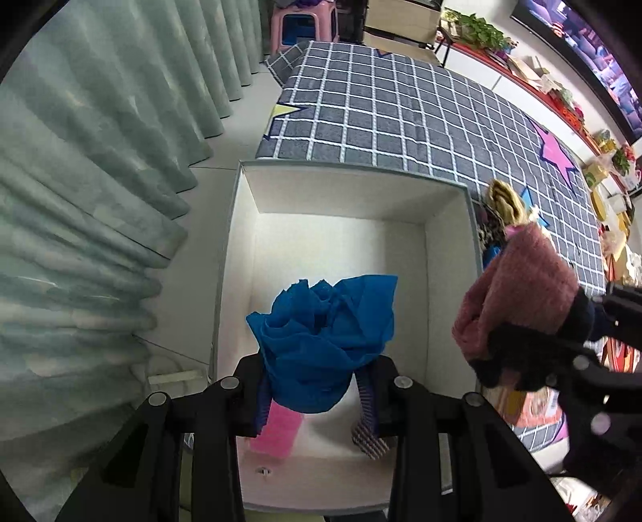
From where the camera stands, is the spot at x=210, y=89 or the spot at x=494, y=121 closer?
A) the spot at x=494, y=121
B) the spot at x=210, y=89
A
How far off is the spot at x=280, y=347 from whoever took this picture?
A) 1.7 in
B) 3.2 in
B
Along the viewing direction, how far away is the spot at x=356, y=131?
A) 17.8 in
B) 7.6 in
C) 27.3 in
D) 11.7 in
D
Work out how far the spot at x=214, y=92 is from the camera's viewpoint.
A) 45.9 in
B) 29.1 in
B
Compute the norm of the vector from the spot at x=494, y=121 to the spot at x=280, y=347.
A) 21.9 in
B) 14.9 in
A
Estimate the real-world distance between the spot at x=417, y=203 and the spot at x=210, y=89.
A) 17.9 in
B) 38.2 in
B
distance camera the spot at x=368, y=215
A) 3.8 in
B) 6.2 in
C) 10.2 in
C
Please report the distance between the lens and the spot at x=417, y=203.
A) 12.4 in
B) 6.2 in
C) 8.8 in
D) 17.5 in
C
